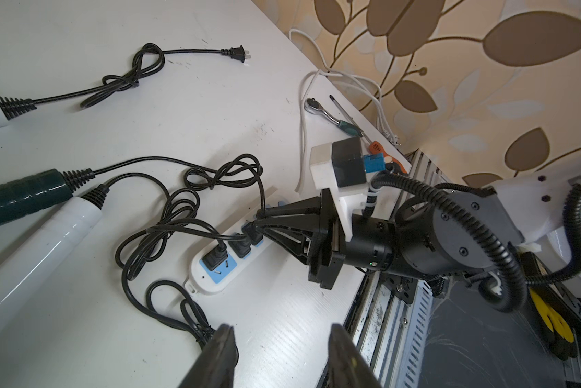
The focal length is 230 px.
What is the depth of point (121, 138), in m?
0.314
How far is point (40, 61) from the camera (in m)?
0.309
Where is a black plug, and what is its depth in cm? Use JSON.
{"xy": [215, 256], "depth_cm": 27.8}
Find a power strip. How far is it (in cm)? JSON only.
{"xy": [205, 281], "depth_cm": 27.1}
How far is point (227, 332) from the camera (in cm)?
8.8
